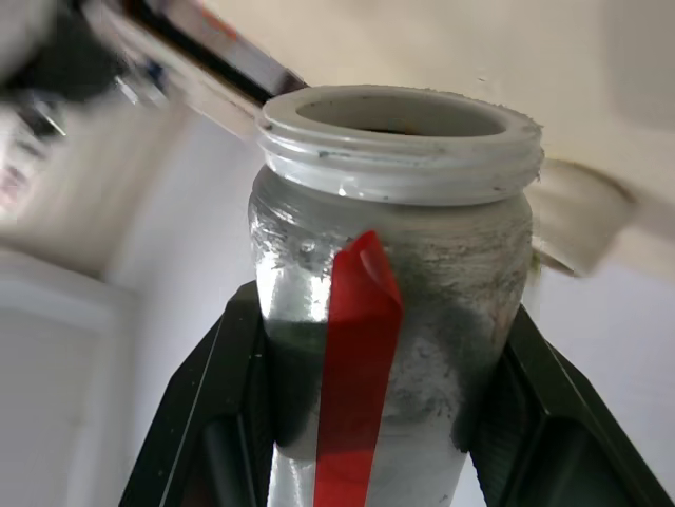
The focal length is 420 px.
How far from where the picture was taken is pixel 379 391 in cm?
6.2

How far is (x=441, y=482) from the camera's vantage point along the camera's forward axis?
7.6 centimetres

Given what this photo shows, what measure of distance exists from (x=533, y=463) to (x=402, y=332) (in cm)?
2.9

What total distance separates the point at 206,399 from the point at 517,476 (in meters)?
0.048

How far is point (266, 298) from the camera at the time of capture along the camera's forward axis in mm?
67

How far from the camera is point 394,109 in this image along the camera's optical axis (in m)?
0.076

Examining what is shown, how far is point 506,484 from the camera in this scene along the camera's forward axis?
6.5 cm

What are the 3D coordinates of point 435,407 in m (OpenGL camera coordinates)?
(0.015, -0.024, -0.065)

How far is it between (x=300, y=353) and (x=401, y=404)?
17 mm

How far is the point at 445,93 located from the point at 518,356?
1.84 inches

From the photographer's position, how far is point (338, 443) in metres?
0.067

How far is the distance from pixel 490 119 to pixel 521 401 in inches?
1.80

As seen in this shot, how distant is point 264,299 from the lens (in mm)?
68

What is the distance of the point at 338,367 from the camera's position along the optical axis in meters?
0.061

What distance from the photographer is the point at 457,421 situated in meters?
0.069

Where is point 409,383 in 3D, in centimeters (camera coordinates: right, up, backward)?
(1.1, -1.9, -6.1)

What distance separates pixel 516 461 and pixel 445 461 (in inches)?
0.55

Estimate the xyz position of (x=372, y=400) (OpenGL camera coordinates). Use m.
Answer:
(0.005, -0.022, -0.062)
